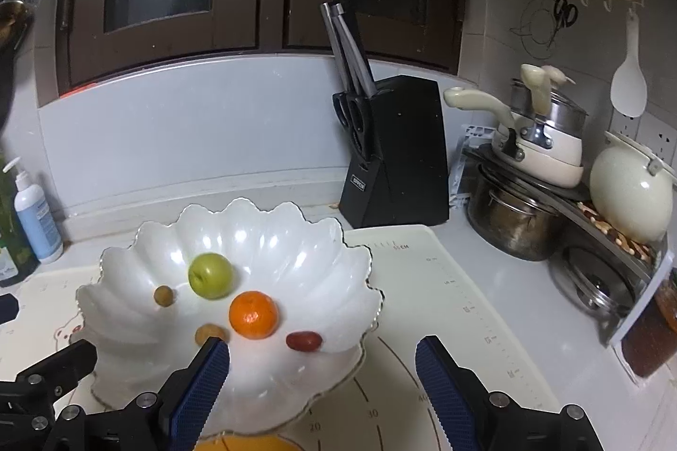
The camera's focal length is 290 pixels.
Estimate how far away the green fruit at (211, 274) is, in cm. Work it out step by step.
Physical size ≈ 4.7 cm
Edge pixels: (211, 252), (211, 299)
Size in pixels = 299 - 252 = 47 px
Distance from the camera = focal length · physical size / size in pixels = 290 · 4.7 / 47 = 29.0 cm
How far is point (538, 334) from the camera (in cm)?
28.3
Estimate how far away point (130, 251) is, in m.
0.281
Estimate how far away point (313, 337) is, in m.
0.253
